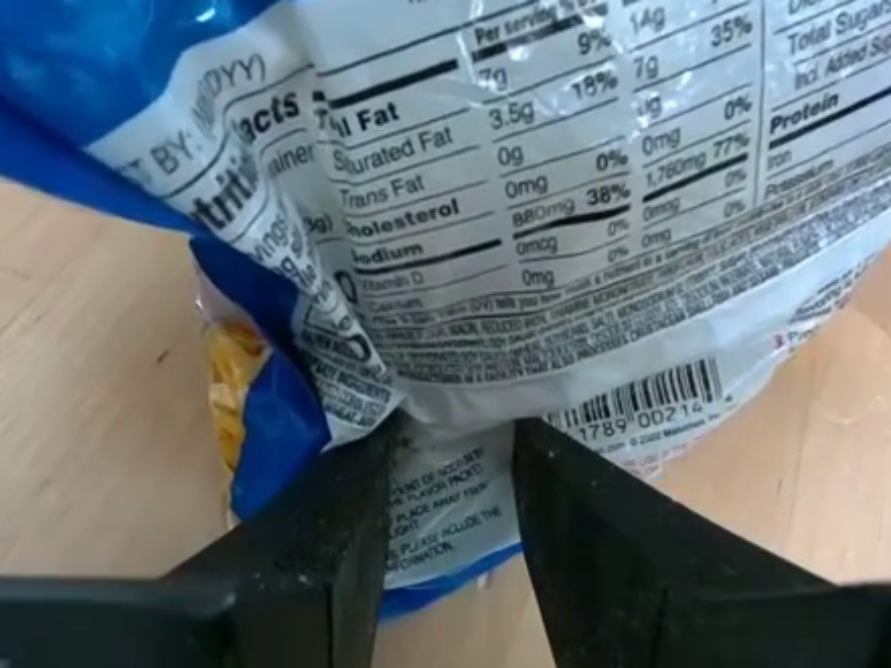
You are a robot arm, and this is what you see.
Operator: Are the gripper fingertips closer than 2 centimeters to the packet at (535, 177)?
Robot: No.
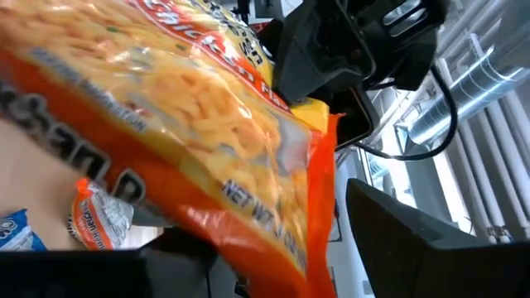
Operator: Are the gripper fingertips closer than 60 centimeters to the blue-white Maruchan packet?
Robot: Yes.
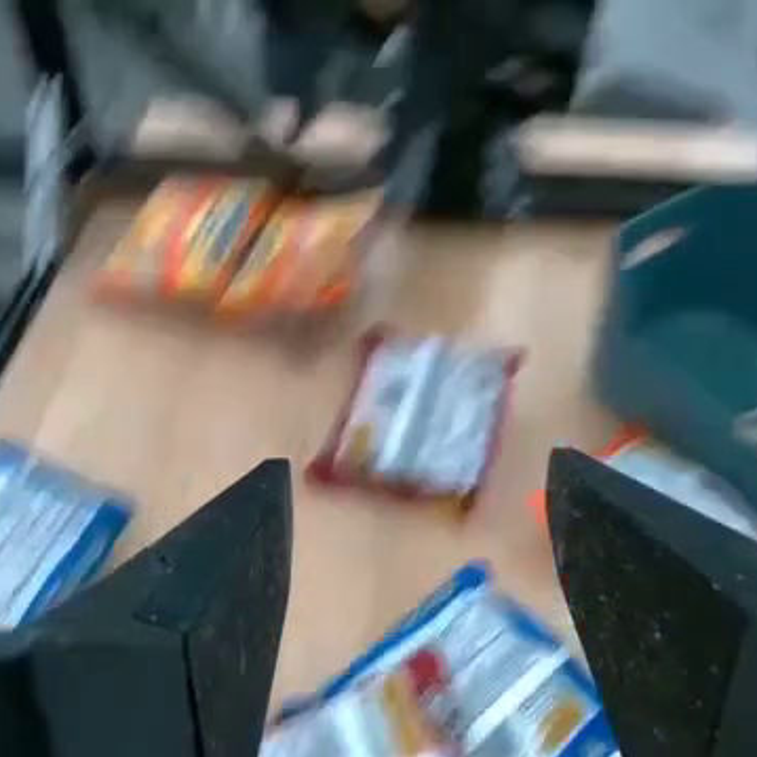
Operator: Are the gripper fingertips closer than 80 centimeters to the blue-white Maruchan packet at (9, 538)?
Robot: Yes.
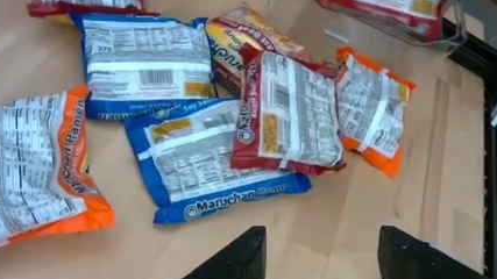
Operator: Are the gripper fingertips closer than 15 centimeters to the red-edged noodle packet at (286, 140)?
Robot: No.
